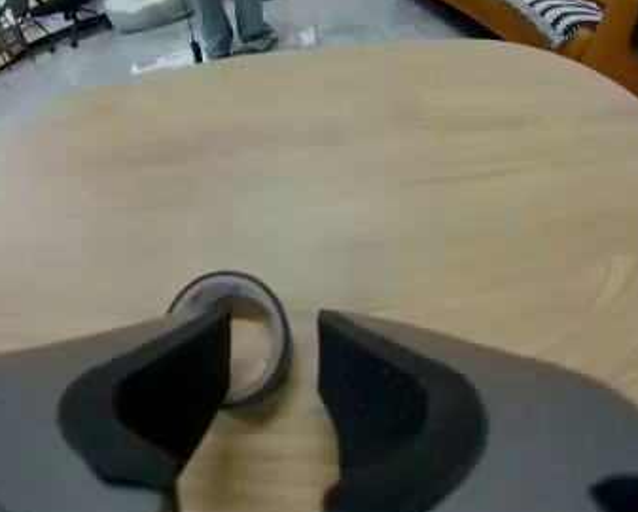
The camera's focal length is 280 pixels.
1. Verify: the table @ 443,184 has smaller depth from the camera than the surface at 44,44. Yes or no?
Yes.
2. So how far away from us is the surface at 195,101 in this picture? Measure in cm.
21.0
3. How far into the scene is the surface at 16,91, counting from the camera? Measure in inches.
48.6
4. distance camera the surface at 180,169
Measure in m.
0.174
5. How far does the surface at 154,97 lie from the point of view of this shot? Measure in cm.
21.6
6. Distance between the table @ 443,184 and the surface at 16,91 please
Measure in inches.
112.0
